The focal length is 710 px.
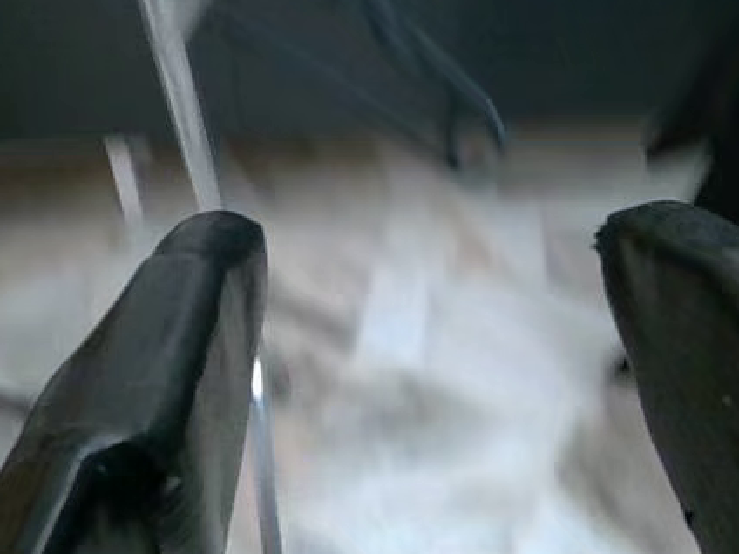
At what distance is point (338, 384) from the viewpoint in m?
1.165

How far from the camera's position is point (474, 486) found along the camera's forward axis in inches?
40.25

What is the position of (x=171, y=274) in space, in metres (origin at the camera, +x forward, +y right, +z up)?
(0.071, -0.020, 0.000)

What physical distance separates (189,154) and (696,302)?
501 mm

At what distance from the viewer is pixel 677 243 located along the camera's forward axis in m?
0.081

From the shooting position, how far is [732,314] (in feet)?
0.228

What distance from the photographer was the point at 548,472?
1.040 meters

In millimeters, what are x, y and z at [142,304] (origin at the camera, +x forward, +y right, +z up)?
(67, -22, -3)

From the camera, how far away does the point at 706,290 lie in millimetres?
73

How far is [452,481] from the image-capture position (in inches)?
40.41

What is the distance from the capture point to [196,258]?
0.242 ft

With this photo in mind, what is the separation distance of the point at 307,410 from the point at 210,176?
63.1 centimetres

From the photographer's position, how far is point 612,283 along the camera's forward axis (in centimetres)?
10.0

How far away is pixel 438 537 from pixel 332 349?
379 millimetres

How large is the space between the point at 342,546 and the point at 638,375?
92.6 cm

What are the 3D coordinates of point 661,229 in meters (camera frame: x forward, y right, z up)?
(0.085, 0.034, 0.006)
